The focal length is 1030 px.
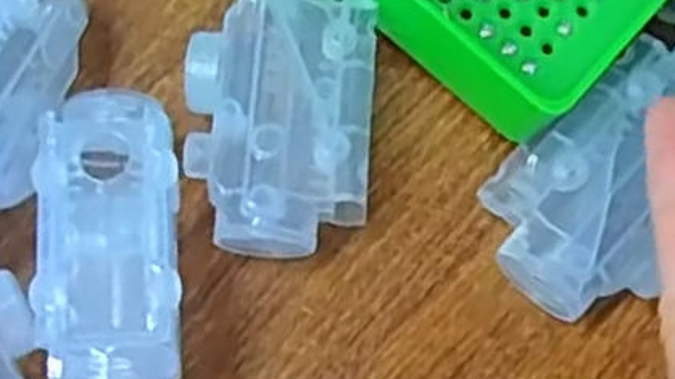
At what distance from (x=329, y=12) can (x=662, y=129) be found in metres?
0.082

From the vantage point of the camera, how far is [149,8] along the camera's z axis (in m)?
0.272

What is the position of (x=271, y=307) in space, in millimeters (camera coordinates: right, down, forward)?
(-17, 29, 258)

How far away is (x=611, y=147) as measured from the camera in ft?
0.816

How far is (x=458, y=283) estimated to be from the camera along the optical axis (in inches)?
10.34

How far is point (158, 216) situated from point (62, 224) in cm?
2.1

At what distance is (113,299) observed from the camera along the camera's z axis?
8.47 inches

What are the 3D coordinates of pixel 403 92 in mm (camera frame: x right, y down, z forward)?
(17, -25, 273)

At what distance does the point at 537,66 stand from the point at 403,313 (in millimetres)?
71

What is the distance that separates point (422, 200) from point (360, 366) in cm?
4.5

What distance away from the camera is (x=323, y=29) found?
24.7 centimetres

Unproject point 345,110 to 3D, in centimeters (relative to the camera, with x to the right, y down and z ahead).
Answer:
(0.2, -1.9, 24.3)

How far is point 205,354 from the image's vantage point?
0.833 feet

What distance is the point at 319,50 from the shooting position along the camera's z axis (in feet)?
0.810

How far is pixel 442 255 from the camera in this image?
10.39 inches

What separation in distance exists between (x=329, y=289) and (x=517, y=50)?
0.077m

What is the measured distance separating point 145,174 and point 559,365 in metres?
0.113

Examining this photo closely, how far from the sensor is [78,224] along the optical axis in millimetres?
220
